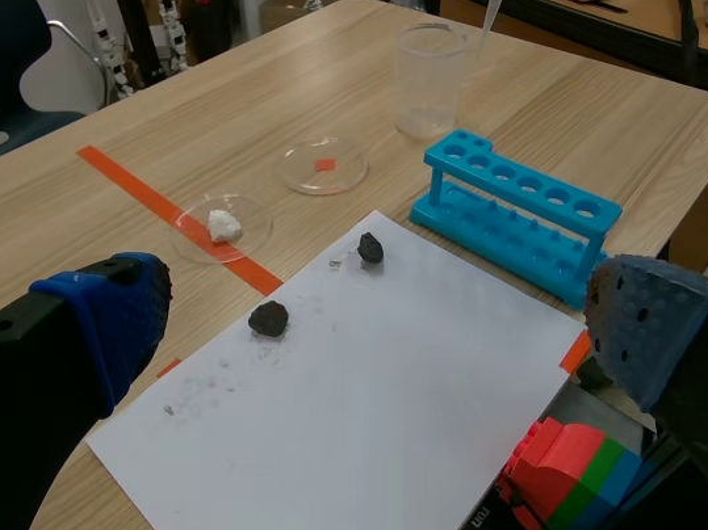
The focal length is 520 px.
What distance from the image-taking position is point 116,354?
0.094m

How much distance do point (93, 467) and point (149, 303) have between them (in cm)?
26.8

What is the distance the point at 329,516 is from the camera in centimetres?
29.1

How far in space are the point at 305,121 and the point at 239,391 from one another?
1.150 ft

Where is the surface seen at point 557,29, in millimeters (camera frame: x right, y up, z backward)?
(348, 404, -904)

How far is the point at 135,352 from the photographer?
3.95 inches

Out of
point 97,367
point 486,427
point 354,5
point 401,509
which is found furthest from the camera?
point 354,5

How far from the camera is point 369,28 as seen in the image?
771 mm

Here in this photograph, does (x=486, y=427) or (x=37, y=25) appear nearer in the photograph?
(x=486, y=427)

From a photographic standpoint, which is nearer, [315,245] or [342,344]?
[342,344]

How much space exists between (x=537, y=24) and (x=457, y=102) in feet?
1.660

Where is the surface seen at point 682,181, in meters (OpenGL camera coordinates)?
(0.313, 0.080, -0.505)

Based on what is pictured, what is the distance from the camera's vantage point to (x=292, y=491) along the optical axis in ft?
0.986

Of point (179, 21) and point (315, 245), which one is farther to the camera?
point (179, 21)

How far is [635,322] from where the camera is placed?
9.7cm

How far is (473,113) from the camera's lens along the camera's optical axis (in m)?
0.598

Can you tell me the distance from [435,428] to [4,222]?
43.7 centimetres

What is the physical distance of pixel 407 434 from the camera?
32.6 cm

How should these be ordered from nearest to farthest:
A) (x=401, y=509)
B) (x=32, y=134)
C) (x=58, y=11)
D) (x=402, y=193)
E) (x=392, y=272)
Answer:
(x=401, y=509), (x=392, y=272), (x=402, y=193), (x=32, y=134), (x=58, y=11)

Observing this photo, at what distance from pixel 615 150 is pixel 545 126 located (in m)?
0.075

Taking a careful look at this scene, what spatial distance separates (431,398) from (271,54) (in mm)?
556

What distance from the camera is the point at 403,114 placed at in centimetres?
55.7

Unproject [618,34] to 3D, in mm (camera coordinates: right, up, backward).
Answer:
(409, 359, -823)
